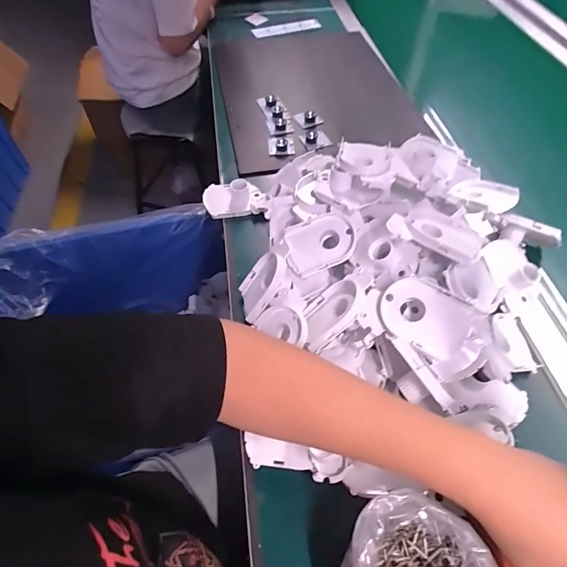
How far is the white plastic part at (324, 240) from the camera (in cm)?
46.6
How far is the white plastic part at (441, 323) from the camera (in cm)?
38.4
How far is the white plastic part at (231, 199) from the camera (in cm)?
58.5
